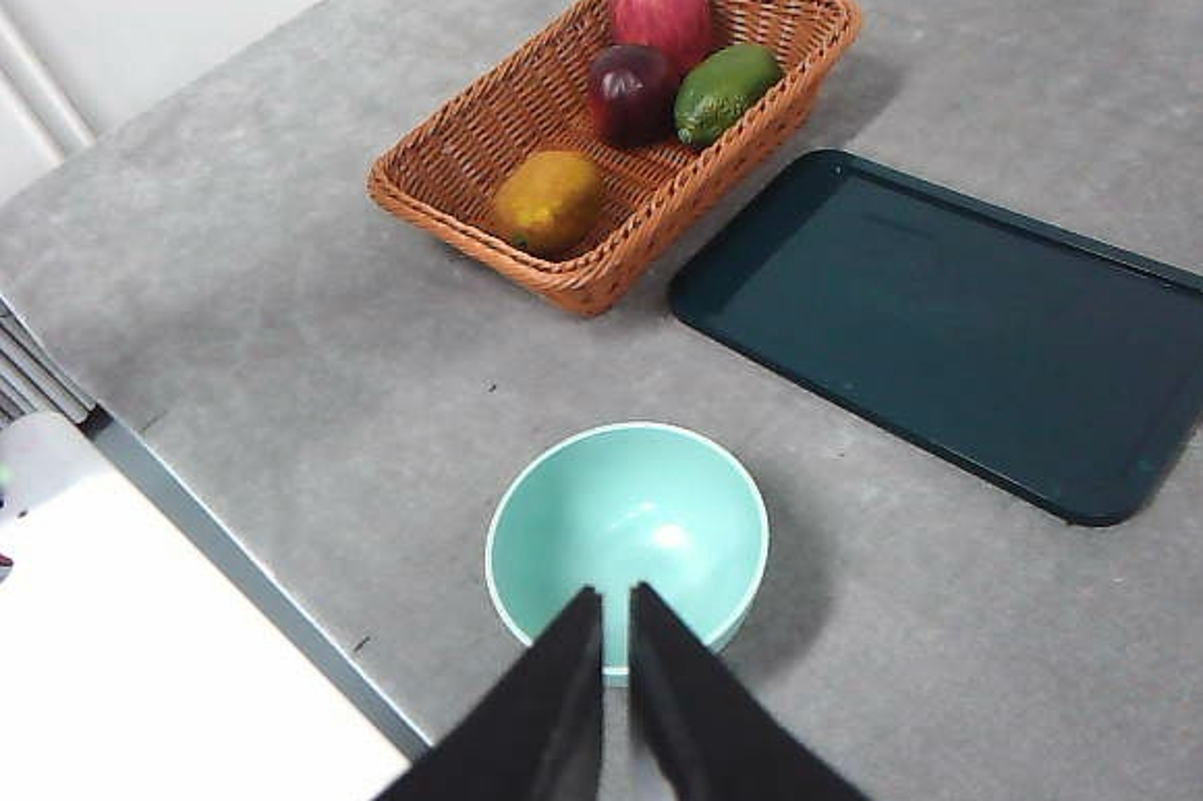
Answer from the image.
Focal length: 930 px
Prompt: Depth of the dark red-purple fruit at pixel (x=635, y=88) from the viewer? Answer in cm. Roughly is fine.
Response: Approximately 58 centimeters

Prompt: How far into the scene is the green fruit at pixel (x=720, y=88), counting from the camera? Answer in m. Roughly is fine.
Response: Approximately 0.57 meters

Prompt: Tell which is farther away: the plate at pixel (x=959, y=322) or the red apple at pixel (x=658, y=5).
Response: The red apple

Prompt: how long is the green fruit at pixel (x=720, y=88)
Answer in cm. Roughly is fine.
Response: Approximately 8 centimeters

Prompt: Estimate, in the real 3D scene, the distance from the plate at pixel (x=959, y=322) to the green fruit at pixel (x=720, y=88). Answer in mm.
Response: Approximately 203 millimeters

